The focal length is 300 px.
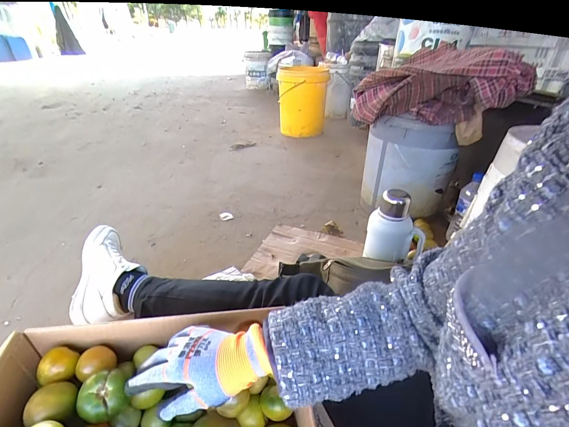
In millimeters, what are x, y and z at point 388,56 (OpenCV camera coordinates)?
(484, -728, 1416)

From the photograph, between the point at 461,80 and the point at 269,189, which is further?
the point at 269,189

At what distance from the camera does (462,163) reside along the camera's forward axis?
1.025m

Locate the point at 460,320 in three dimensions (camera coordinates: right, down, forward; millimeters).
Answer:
(128, 78, 221)

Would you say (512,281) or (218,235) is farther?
(218,235)

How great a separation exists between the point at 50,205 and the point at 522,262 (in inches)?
52.23

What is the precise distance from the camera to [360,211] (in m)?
1.079

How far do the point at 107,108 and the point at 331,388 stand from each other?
259.3 centimetres

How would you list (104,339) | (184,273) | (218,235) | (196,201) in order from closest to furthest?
(104,339) < (184,273) < (218,235) < (196,201)

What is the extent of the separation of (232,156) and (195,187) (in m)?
0.356

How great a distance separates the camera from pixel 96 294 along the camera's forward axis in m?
0.573

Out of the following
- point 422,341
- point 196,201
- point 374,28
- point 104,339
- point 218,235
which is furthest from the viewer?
point 374,28

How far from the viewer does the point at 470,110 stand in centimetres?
72.2

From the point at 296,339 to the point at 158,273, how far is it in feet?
2.020

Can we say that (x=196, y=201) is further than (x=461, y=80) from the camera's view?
Yes

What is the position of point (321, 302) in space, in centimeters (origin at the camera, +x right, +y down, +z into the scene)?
(4.5, 10.9, 37.2)

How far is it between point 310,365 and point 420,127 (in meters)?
0.692

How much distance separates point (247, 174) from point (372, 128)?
2.026 feet

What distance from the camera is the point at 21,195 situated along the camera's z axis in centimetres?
112.4

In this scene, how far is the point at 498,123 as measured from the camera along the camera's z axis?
920 millimetres

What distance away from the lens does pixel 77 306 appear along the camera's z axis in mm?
573

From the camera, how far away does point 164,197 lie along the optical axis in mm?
1148

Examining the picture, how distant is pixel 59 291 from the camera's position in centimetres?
74.6
